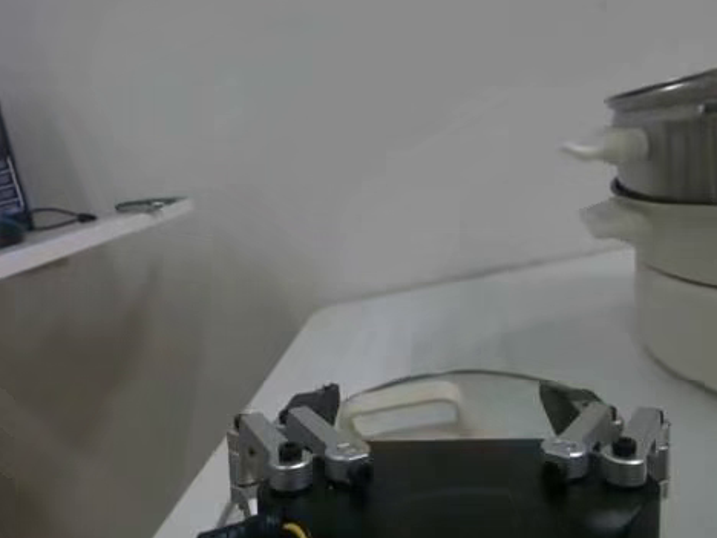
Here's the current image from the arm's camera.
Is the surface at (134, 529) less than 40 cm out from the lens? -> no
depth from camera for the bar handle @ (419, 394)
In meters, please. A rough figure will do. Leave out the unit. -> 0.33
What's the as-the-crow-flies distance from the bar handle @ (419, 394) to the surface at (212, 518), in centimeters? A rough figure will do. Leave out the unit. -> 18
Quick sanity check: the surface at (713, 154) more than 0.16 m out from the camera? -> yes
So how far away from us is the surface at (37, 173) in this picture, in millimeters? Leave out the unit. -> 853
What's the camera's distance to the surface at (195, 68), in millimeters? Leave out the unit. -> 753
